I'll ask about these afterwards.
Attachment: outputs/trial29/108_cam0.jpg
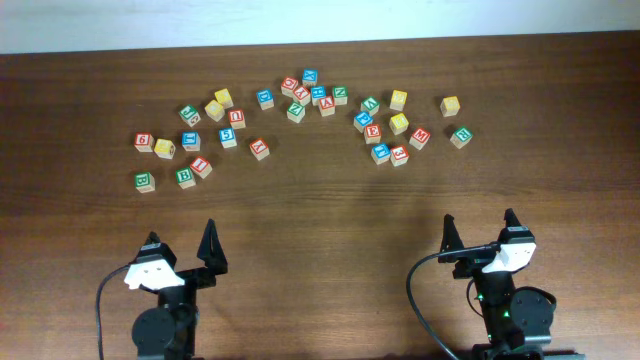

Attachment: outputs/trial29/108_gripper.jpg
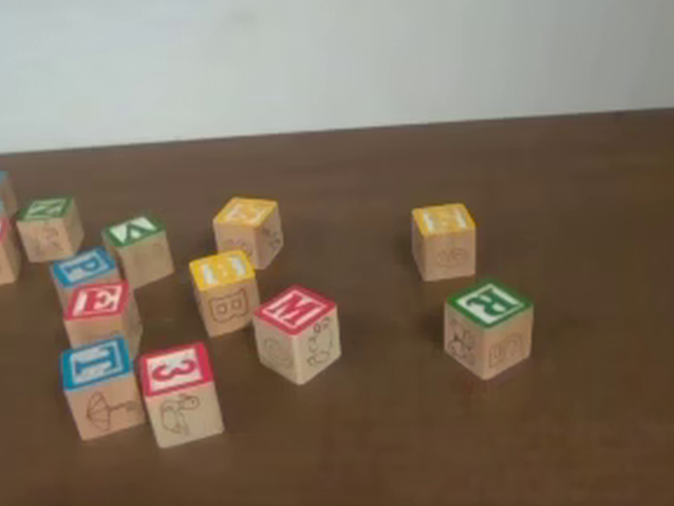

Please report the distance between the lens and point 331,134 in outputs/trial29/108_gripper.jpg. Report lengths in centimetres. 61.7
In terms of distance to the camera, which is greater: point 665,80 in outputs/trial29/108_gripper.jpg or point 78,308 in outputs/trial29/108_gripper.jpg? point 665,80 in outputs/trial29/108_gripper.jpg
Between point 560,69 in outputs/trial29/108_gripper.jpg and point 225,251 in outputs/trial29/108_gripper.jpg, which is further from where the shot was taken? point 560,69 in outputs/trial29/108_gripper.jpg
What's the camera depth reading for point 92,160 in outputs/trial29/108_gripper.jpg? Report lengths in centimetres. 61.4
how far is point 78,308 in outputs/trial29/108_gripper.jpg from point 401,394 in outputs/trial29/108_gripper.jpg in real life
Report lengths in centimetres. 16.6
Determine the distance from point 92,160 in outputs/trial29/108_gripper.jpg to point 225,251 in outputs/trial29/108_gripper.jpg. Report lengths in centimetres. 25.9
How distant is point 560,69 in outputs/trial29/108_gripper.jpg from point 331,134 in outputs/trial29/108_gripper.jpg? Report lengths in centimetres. 18.8
